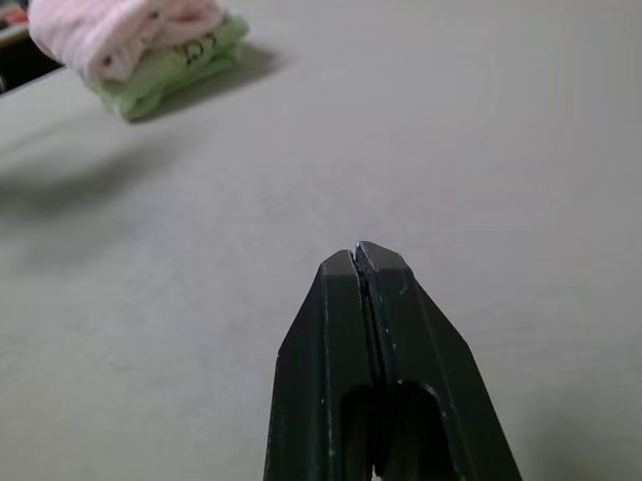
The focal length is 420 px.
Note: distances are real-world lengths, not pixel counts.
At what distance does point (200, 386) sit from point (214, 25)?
0.368 metres

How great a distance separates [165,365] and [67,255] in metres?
0.135

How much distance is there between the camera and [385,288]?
7.2 centimetres

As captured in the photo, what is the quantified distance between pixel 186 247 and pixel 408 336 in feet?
0.697

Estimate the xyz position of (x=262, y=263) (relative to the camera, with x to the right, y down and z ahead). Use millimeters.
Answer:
(-32, 13, 229)

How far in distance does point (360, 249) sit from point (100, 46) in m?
0.383

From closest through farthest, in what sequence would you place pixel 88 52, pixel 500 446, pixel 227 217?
pixel 500 446, pixel 227 217, pixel 88 52

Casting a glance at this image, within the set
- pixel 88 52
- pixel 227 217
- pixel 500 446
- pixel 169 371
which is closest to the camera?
pixel 500 446

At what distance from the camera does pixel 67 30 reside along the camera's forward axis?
0.369 m

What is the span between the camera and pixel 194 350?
19.6 cm

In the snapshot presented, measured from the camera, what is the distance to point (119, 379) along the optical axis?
19.5 centimetres

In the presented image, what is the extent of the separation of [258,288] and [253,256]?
2.6 centimetres

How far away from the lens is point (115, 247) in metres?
0.268

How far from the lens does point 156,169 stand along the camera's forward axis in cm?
33.6

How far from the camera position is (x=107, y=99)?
39.9 cm

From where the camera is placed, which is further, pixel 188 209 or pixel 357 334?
pixel 188 209

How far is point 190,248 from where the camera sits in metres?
0.252

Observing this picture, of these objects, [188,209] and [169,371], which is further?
[188,209]

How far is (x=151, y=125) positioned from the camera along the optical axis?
1.318 feet

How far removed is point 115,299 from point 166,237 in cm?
5.1

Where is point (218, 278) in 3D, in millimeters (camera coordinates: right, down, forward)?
(-56, 21, 228)

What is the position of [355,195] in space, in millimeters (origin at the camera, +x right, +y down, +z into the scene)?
(22, -28, 259)

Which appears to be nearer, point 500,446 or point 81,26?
point 500,446
